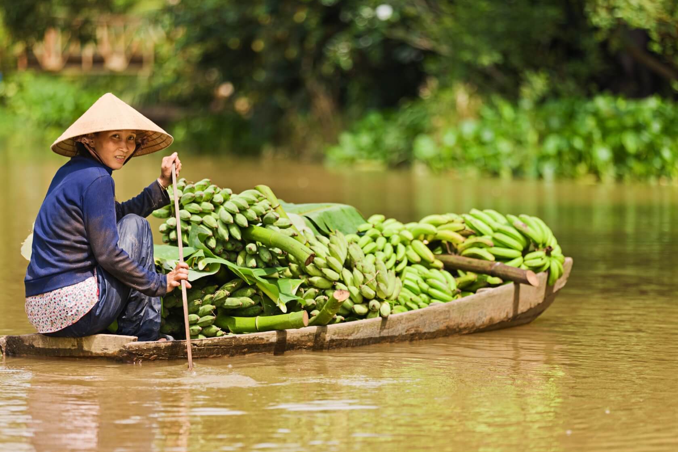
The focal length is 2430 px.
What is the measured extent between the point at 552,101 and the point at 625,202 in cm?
1044

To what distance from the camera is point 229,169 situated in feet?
156

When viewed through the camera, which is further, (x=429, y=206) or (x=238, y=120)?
(x=238, y=120)

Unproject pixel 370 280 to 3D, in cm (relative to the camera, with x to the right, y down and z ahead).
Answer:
(17, 29, 1292)

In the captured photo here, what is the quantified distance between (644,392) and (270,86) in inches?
1695

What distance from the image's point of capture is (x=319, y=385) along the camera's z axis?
11150mm

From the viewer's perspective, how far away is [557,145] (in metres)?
40.6

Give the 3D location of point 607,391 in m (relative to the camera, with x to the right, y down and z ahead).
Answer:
(1.22, 0.75, 11.02)

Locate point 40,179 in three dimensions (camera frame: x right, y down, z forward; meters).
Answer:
(-4.96, -0.77, 40.43)

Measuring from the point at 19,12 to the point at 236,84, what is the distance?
10.2 meters

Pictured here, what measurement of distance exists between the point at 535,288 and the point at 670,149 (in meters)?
23.4

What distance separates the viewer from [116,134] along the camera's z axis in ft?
38.5

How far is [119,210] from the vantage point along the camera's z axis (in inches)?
494

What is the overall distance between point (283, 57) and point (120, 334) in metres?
41.0

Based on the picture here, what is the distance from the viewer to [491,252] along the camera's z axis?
14.7 meters

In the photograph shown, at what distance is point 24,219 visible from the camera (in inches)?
1059

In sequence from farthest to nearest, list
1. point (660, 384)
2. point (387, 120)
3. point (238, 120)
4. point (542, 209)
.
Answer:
point (238, 120) → point (387, 120) → point (542, 209) → point (660, 384)

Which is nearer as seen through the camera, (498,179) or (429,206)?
(429,206)

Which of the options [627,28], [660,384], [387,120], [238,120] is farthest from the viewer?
[238,120]

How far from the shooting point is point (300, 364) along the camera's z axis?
12025 mm

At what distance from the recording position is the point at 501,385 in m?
11.3

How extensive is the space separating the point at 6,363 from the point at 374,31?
1369 inches

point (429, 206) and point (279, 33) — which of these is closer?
point (429, 206)
